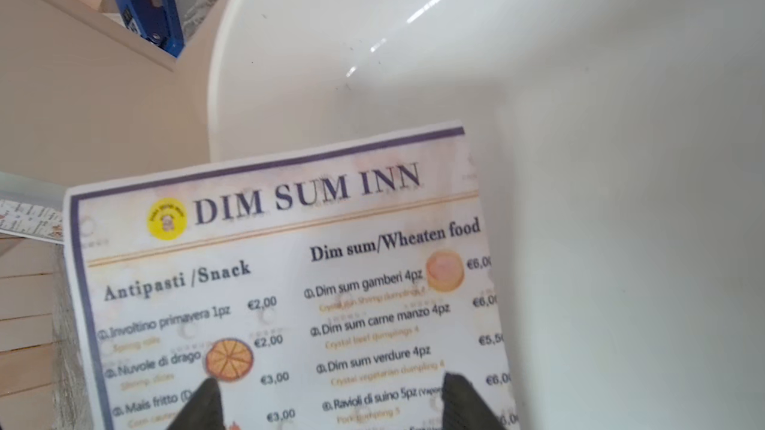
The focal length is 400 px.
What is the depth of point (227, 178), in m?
0.150
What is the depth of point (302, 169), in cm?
15.1
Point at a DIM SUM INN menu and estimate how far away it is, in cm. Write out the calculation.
Position in the image: (293, 277)
Edges: (88, 388), (499, 320)
Apparent size = sqrt((499 - 88)**2 + (388 - 320)**2) = 417 px
Actual size ~ 14.5 cm
Distance = focal length * actual size / apparent size = 400 * 14.5 / 417 = 13.9 cm
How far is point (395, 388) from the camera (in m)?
0.146
